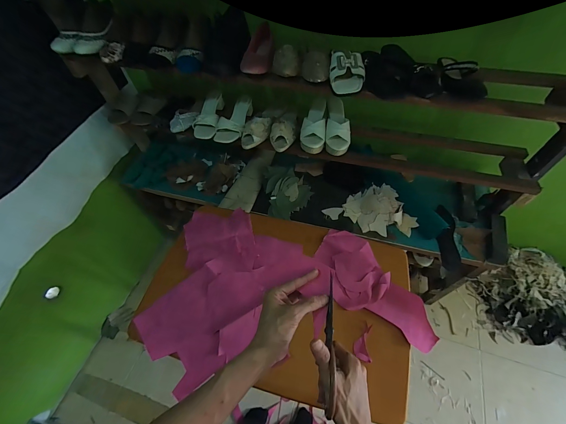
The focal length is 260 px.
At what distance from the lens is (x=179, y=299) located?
29.00 inches

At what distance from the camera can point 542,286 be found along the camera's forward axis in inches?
53.90

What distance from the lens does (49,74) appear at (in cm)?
81.6

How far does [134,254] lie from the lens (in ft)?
4.762

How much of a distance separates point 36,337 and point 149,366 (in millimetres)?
508

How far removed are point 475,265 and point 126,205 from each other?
159.4 centimetres

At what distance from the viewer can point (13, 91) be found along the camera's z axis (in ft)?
2.476

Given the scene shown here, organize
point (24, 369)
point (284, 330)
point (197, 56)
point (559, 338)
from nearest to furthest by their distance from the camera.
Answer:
point (284, 330) → point (197, 56) → point (24, 369) → point (559, 338)

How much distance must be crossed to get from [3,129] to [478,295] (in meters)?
2.115

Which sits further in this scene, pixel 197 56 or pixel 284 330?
pixel 197 56

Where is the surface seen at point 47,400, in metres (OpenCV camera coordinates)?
(-1.066, 0.853, 1.170)

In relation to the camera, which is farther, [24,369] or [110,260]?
[110,260]

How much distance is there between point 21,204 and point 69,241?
26.5 centimetres

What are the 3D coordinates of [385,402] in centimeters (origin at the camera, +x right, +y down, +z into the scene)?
(23.8, 44.1, 59.8)

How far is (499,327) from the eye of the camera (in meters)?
1.309

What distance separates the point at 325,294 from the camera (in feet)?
1.417

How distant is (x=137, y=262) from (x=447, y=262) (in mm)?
1536

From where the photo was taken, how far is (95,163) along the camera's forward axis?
1.070 metres

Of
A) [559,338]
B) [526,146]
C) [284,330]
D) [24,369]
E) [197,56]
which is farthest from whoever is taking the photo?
[559,338]

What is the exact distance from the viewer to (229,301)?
2.426 ft

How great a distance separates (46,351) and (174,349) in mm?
861

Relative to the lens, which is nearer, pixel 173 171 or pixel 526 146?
pixel 526 146

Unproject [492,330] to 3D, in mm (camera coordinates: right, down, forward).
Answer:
(1056, 599, 1301)
